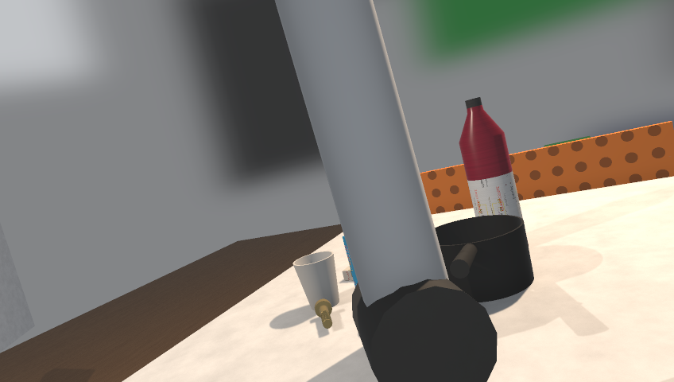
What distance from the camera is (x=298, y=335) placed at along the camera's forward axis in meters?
0.698

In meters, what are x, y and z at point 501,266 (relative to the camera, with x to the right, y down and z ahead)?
(0.248, 0.113, 0.636)

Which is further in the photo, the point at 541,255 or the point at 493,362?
the point at 541,255

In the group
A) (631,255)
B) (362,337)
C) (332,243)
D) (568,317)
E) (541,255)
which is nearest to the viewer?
(362,337)

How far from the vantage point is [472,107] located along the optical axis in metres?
0.827

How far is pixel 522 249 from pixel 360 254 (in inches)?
17.63

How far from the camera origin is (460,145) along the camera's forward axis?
0.845 metres

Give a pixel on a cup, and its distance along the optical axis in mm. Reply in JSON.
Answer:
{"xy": [318, 277], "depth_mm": 768}

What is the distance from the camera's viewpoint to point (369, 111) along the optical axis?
279mm

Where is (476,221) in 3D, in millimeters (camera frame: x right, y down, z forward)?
(261, 57, 787)

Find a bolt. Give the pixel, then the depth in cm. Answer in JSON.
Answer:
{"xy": [324, 310], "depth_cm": 71.4}

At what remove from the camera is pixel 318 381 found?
540mm

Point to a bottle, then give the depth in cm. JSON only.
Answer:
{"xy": [487, 164], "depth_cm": 80.8}

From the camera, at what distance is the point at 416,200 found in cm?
29.3

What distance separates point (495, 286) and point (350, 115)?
1.539 feet

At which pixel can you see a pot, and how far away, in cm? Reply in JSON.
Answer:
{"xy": [493, 259], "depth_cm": 63.3}

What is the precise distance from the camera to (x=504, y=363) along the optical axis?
0.478 m

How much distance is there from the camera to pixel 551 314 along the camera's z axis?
557 millimetres

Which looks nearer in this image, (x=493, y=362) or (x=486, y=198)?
(x=493, y=362)

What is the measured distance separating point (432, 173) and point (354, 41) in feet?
3.673

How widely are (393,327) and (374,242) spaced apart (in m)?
0.057
